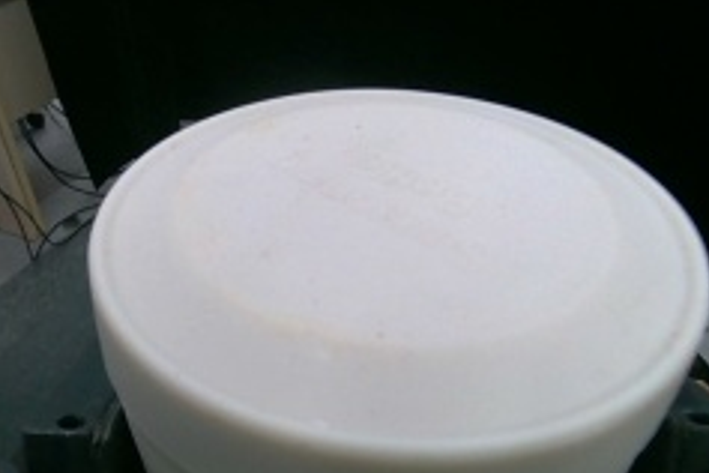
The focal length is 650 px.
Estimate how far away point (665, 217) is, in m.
0.07
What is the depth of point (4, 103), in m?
1.65
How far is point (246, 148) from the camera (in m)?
0.08
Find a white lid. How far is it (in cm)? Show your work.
Location: (396, 267)
Edge pixels: (91, 269), (707, 269)
Span in the image = 707 − 91 = 616 px
Real span ≈ 6.2 cm
Depth = focal length × real span / span in the image = 650 × 6.2 / 616 = 6.5 cm
